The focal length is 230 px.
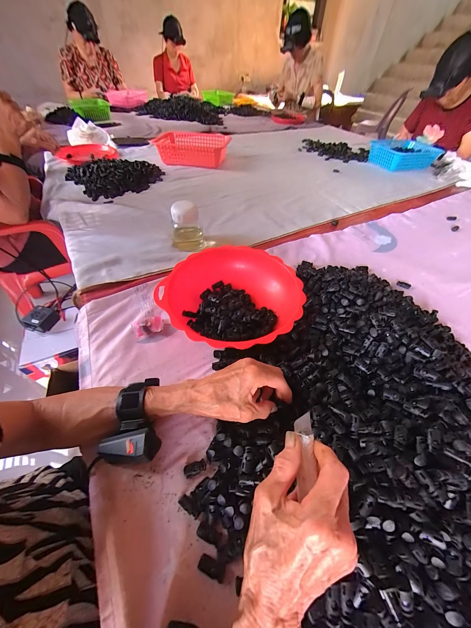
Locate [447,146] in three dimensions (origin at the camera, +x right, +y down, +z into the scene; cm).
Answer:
(120.6, -95.0, 129.3)

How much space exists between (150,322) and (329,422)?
32.6cm

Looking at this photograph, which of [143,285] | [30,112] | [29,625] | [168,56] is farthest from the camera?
[168,56]

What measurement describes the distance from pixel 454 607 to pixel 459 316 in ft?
1.526

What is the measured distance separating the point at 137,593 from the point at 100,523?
79 millimetres

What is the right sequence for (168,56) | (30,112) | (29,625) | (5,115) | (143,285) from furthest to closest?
(168,56) > (30,112) > (5,115) > (143,285) > (29,625)

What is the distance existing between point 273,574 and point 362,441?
0.163 metres

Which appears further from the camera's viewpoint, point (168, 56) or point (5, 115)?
point (168, 56)

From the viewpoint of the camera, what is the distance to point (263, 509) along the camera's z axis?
0.623 feet

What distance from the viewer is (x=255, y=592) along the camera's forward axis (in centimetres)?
17.2

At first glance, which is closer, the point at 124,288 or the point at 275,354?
the point at 275,354

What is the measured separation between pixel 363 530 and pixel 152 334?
1.255 feet

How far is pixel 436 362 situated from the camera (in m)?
0.331

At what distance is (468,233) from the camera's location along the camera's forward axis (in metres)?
0.688

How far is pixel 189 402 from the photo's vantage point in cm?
27.6

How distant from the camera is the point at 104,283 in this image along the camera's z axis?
49.5 centimetres

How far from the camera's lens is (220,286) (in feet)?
1.615

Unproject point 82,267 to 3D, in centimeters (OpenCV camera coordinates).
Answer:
(-36.2, -11.1, 53.7)

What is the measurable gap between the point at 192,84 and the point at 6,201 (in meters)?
2.091

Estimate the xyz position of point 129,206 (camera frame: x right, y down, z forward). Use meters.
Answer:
(-0.328, -0.332, 0.703)

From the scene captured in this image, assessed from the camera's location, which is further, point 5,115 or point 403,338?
point 5,115

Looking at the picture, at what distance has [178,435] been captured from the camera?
0.314 m

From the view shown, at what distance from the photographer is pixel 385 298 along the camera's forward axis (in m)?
0.426
